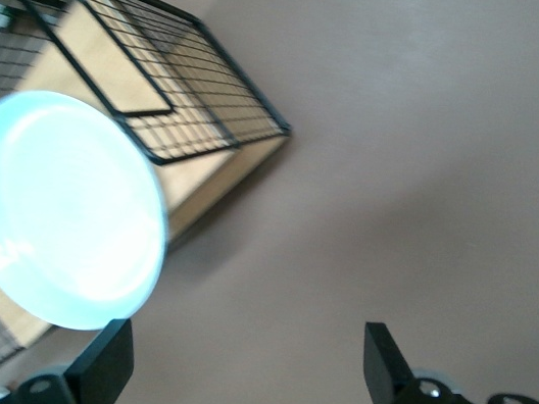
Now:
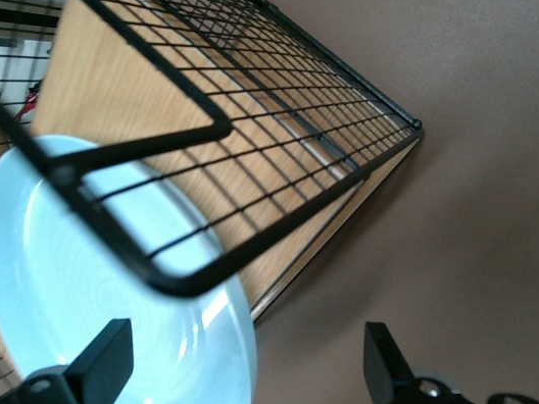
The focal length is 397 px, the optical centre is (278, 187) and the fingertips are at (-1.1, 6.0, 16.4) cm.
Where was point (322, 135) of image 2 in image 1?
[221, 122]
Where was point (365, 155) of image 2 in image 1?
[245, 138]
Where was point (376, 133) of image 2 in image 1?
[257, 127]
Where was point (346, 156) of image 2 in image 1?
[233, 136]
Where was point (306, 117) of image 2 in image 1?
[214, 111]
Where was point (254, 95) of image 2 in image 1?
[188, 95]
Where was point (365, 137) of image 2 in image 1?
[249, 128]
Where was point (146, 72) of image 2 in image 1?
[125, 68]
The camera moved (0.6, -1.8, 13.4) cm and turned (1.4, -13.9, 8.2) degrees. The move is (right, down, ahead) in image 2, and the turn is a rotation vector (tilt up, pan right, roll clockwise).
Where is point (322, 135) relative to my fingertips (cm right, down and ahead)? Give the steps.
Match in image 1: (221, 122)
Lens distortion: small
Corrected for the turn = (221, 122) rotated by (-1.4, 13.9, -8.2) degrees = (310, 134)
Shift in x = 310 - 322 = -12 px
Pixels from centre = 310 - 278 = 32 px
Depth = (focal length * move right - pixels from centre * move ahead) / shift = (397 * 0.6 - 32 * 13.4) / (-12) = (238.2 - 428.8) / (-12) = -190.6 / (-12) = 15.9 cm
Right of the camera = (x - centre x) * depth / focal length = (322 - 278) * 15.9 / 397 = 1.8 cm
Down from the camera = (y - centre y) * depth / focal length = (135 - 187) * 15.9 / 397 = -2.1 cm
From the fingertips = (right, down, depth) - fingertips = (1.8, -2.1, 15.9) - (-1.1, 6.0, 16.4) = (2.9, -8.1, -0.5) cm
Would closing now pinch that exact spot? no
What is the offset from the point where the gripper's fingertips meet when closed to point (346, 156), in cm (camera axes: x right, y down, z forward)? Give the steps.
Match in image 1: (233, 136)
Lens distortion: small
Corrected for the turn = (233, 136) rotated by (-1.4, 13.9, -8.2) degrees = (323, 146)
Shift in x = 323 - 346 = -23 px
Pixels from centre = 323 - 278 = 45 px
Depth = (focal length * move right - pixels from centre * move ahead) / shift = (397 * 0.6 - 45 * 13.4) / (-23) = (238.2 - 603) / (-23) = -364.8 / (-23) = 15.9 cm
Right of the camera = (x - centre x) * depth / focal length = (346 - 278) * 15.9 / 397 = 2.7 cm
Down from the camera = (y - centre y) * depth / focal length = (156 - 187) * 15.9 / 397 = -1.2 cm
From the fingertips = (right, down, depth) - fingertips = (2.7, -1.2, 15.9) - (-1.1, 6.0, 16.4) = (3.8, -7.2, -0.5) cm
Would closing now pinch that exact spot? no
